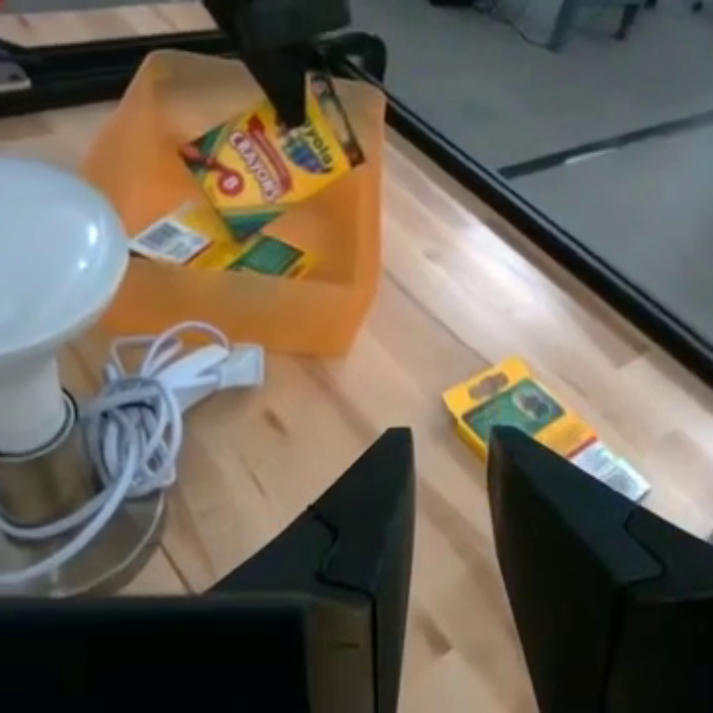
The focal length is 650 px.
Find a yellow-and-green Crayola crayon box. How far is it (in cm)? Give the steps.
Location: (262, 165)
Edge pixels: (209, 196), (346, 116)
Apparent size = √((346 - 209)² + (196 - 116)²) = 159 px
Physical size ≈ 10.9 cm
Depth = focal length · physical size / apparent size = 650 · 10.9 / 159 = 44.6 cm
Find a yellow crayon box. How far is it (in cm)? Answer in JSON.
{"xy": [500, 397], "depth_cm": 39.9}
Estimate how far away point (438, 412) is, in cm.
39.5
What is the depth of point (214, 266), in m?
0.425
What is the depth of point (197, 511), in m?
0.322
